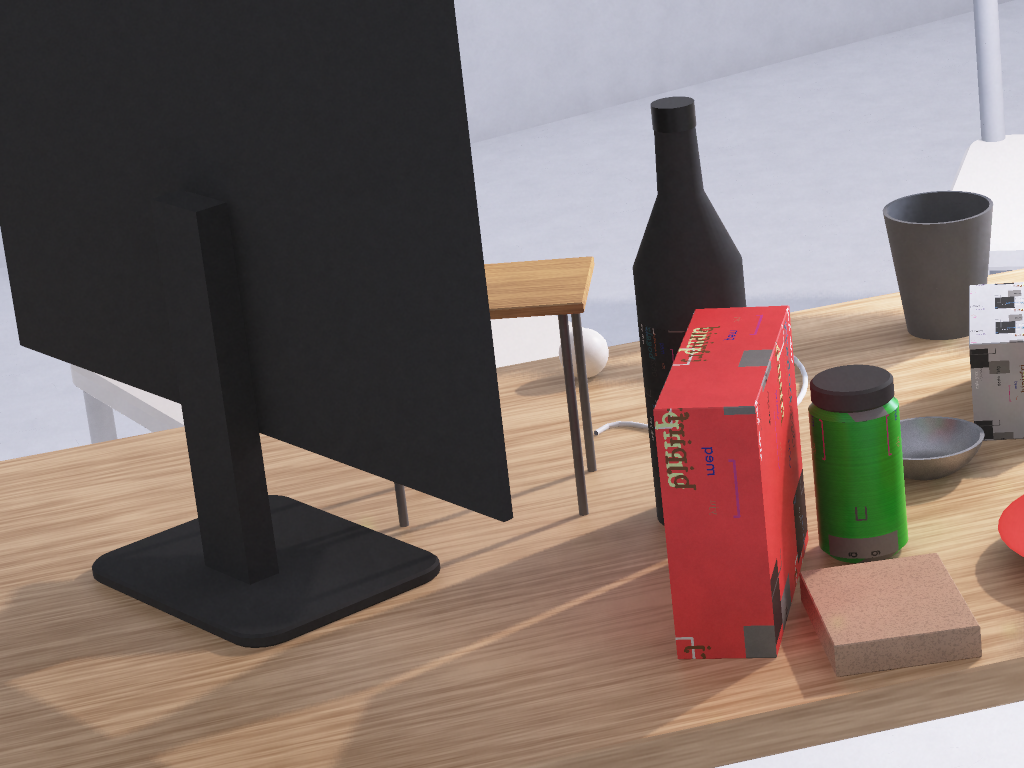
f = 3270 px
[request] The monitor at 260,274: more than 100 centimetres from the lens or not?
[reply] Yes.
[request] depth from camera for the box at 889,615
No need to be exact. Write numbers in words.
[reply] Two hundred seven centimetres.
[request] Give me the depth of the cup at 939,258. No need to be exact. Write numbers in words.
[reply] Two hundred fifty-seven centimetres.
[request] Not the pixel distance, the real one: how far is the cup at 939,258 from the monitor at 260,274? No need to be exact. Write numbers in words.
[reply] Sixty-four centimetres.
[request] How much farther off is the spot at pixel 148,418 than the spot at pixel 76,13? No need to be exact. Write numbers in words.
[reply] Ninety-nine centimetres.
[request] Pick the nearer of the spot at pixel 954,594 and the spot at pixel 17,257.
[reply] The spot at pixel 954,594.
[request] Distance, the spot at pixel 50,97 to the box at 889,615? No need to be exact. Write numbers in words.
[reply] Seventy-two centimetres.
[request] What is the distance between the spot at pixel 956,301 and the spot at pixel 76,13, measured point to point? No need to be exact. Write numbers in words.
[reply] Seventy-five centimetres.
